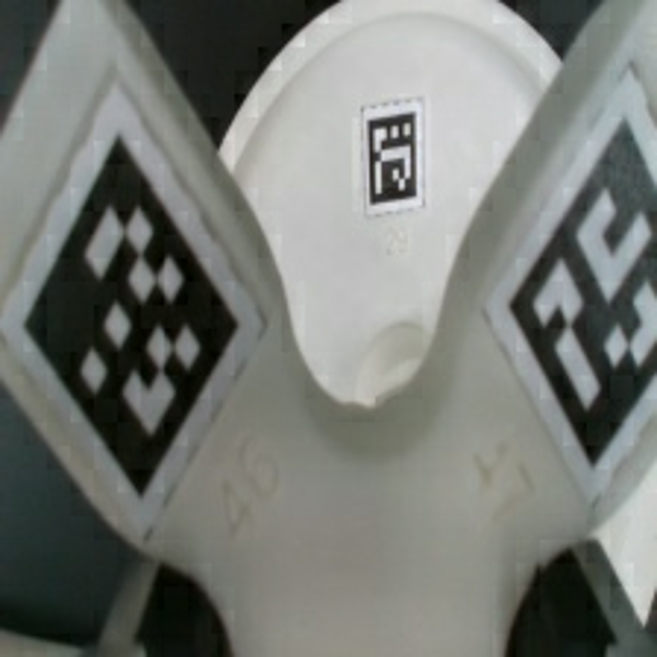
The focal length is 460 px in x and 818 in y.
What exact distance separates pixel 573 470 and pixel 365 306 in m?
0.14

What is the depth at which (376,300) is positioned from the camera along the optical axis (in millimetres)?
207

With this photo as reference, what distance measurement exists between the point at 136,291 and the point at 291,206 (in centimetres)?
13.8

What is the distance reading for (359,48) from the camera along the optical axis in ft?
0.61

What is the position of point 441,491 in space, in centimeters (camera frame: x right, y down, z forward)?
(1.6, 1.4, 6.8)

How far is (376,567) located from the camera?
0.230 feet

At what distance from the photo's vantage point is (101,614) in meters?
0.23

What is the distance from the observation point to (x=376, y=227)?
7.92 inches

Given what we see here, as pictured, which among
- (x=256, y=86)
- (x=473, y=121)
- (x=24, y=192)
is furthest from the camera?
(x=473, y=121)

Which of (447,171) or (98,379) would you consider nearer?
(98,379)

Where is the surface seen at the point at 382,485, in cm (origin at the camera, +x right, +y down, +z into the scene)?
(0.7, 1.3, 6.8)

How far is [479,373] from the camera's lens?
0.06 meters

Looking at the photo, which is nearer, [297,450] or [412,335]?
[297,450]

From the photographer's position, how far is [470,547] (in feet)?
0.23

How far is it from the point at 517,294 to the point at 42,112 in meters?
0.06

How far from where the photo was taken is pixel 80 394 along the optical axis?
6.3cm

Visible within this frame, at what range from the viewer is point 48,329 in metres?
0.06

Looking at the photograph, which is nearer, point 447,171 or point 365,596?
point 365,596

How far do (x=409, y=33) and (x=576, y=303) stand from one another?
0.460 ft

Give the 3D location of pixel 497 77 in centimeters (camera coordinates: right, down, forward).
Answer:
(6.8, -5.7, 19.2)

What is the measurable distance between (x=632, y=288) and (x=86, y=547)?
0.23 meters

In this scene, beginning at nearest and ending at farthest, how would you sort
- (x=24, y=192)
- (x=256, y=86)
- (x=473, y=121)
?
1. (x=24, y=192)
2. (x=256, y=86)
3. (x=473, y=121)
